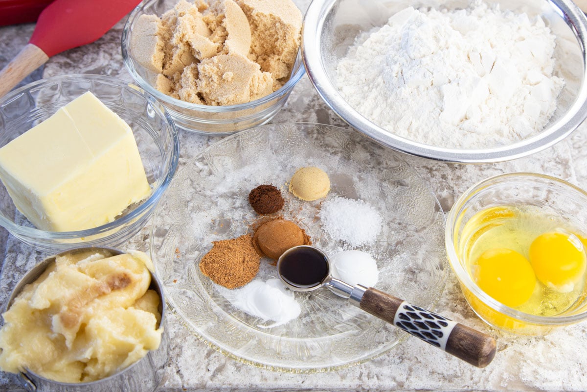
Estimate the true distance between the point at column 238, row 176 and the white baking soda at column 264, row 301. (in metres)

They're about 0.104 metres apart.

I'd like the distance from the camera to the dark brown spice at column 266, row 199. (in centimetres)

The dark brown spice at column 266, row 199 sits about 54.3 centimetres away.

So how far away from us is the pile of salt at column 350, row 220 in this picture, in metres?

I'd say 0.543 metres.

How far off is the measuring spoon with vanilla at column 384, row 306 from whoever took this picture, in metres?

About 0.479 metres from the camera.

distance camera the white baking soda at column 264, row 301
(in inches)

Looks like 19.7 inches.

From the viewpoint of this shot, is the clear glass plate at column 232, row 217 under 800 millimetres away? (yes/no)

Yes.

